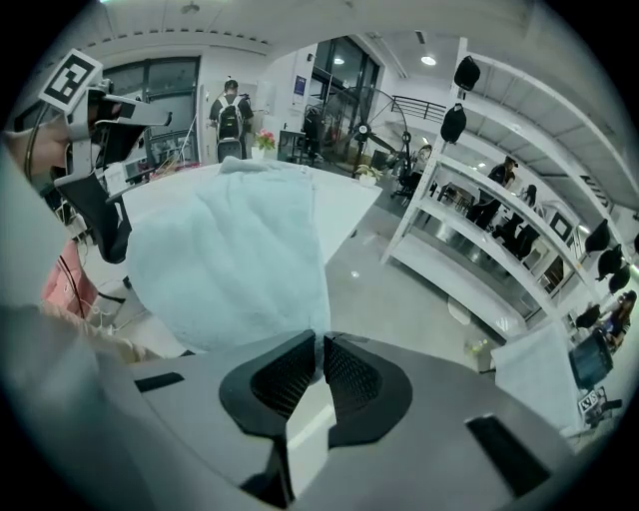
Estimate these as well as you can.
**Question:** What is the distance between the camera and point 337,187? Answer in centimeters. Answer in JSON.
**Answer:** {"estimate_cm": 44.6}

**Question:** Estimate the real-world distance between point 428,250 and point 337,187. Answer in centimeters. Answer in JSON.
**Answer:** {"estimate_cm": 148.7}

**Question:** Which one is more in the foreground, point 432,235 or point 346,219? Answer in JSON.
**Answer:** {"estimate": "point 346,219"}

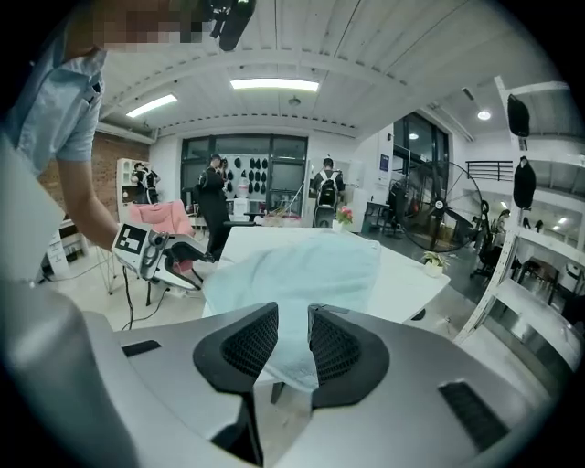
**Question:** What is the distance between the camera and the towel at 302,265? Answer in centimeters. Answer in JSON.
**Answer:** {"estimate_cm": 35.6}

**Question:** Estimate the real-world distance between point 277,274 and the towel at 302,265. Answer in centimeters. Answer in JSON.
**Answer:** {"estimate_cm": 7.8}

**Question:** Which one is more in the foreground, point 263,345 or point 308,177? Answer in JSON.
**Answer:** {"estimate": "point 263,345"}

